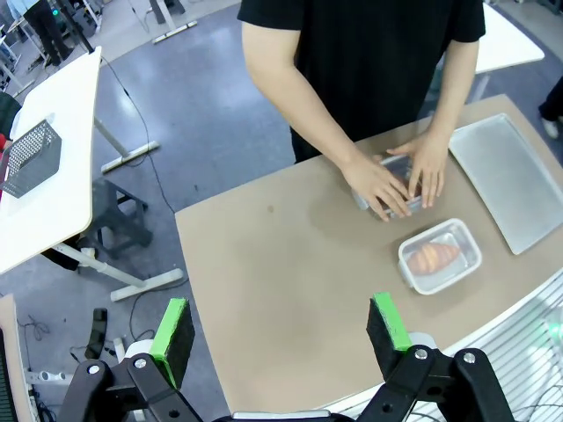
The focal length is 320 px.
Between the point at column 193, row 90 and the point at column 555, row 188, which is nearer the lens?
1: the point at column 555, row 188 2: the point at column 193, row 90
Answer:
1
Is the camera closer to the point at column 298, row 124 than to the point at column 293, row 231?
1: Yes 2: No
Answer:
1
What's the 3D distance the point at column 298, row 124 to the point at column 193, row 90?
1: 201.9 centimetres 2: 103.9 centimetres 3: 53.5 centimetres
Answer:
1
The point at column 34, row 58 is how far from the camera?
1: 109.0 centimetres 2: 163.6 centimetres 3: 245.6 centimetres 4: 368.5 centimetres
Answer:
4
